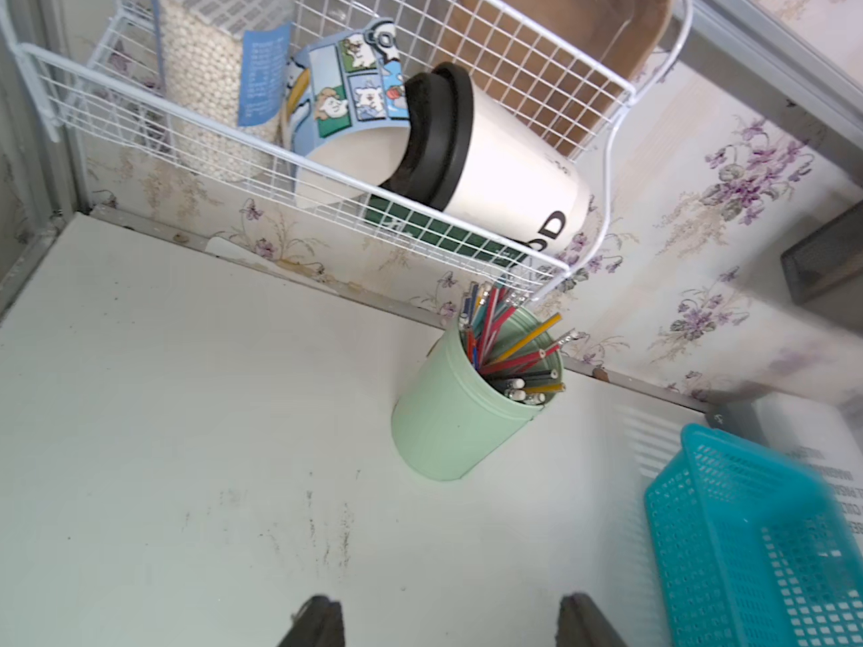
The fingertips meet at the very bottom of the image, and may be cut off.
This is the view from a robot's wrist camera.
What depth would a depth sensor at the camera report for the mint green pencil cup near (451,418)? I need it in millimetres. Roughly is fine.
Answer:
~377 mm.
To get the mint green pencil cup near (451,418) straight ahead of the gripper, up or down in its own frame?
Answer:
Down.
